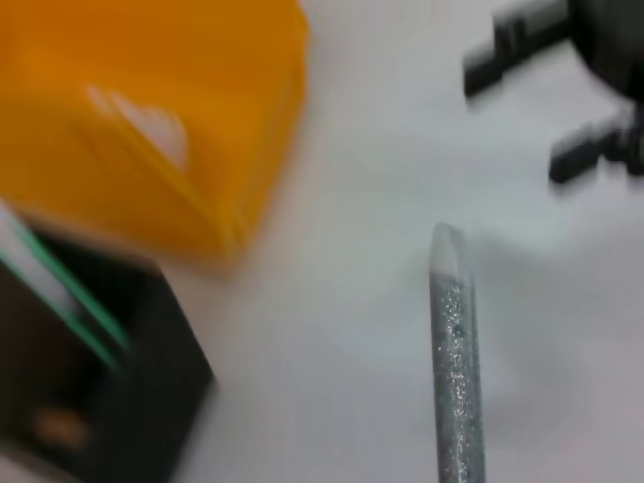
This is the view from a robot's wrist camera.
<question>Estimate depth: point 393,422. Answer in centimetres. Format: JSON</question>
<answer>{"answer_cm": 31.2}</answer>
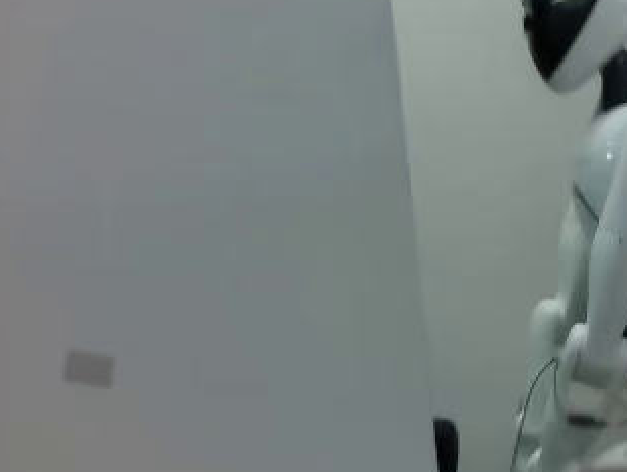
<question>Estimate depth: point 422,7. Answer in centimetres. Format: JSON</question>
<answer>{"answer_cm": 242.0}</answer>
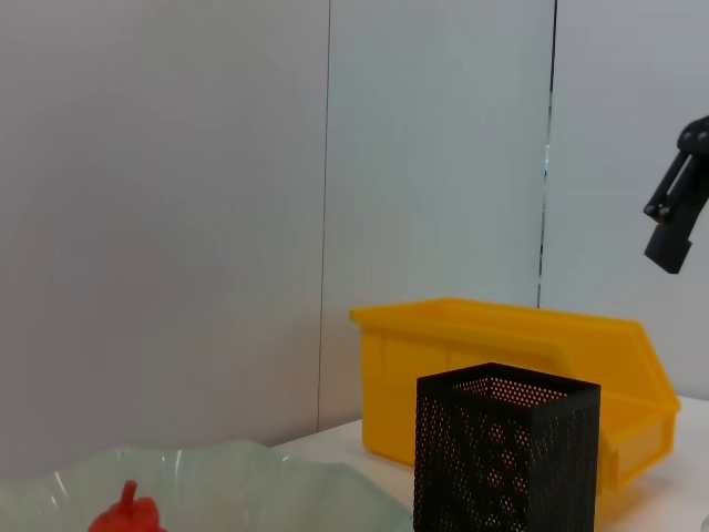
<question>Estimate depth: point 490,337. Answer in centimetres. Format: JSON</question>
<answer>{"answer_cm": 45.5}</answer>
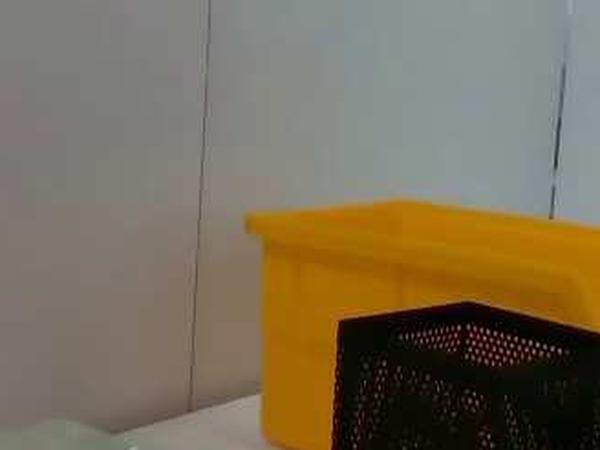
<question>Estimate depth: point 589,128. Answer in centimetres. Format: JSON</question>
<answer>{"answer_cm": 88.8}</answer>
